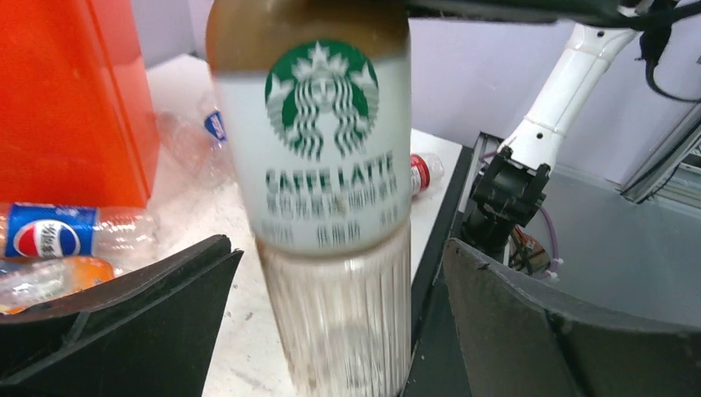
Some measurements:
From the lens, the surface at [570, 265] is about 52.3cm away.
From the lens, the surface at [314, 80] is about 7.7cm away.
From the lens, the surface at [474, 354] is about 11.2cm away.
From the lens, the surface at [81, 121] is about 36.6cm away.
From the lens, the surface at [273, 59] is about 7.5cm away.
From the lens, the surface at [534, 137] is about 41.1cm away.
